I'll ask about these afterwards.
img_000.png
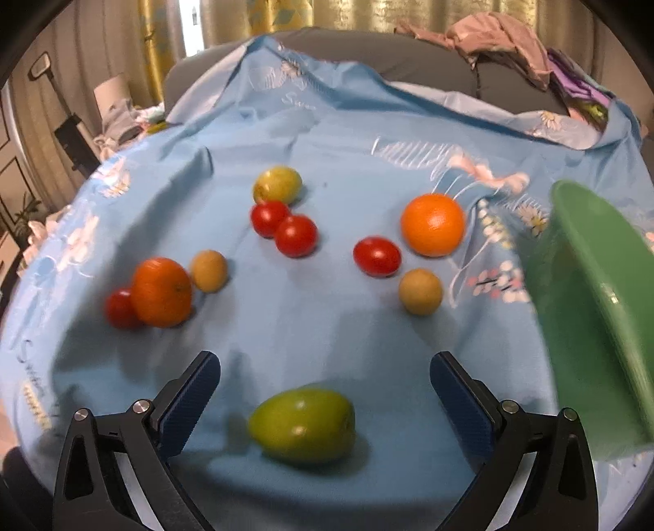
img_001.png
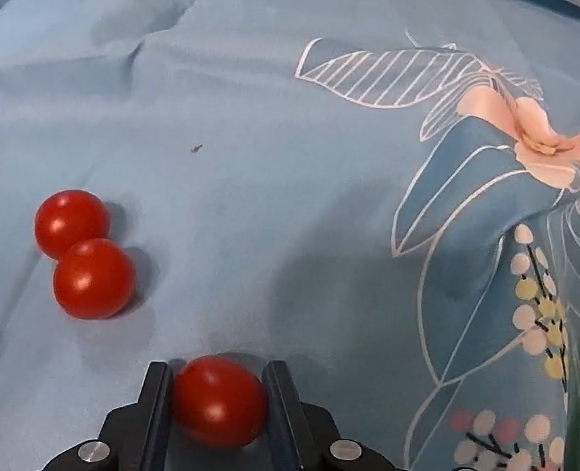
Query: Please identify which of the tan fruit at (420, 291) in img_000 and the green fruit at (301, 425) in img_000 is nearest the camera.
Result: the green fruit
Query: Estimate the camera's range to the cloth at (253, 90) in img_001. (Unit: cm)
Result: approximately 18.9cm
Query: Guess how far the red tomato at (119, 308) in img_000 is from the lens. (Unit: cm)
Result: approximately 11.8cm
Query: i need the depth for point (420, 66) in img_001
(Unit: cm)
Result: approximately 18.6cm
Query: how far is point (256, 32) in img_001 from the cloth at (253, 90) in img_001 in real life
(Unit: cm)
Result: approximately 3.8cm
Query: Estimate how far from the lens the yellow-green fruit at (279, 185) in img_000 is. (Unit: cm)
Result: approximately 18.7cm
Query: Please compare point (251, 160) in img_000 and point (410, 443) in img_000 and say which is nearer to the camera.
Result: point (410, 443) in img_000
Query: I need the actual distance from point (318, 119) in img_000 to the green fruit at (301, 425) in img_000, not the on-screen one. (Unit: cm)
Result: approximately 40.8cm
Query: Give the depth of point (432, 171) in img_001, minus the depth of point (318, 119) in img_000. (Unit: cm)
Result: -18.0cm
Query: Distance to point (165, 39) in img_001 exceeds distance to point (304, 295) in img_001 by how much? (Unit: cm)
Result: approximately 4.6cm
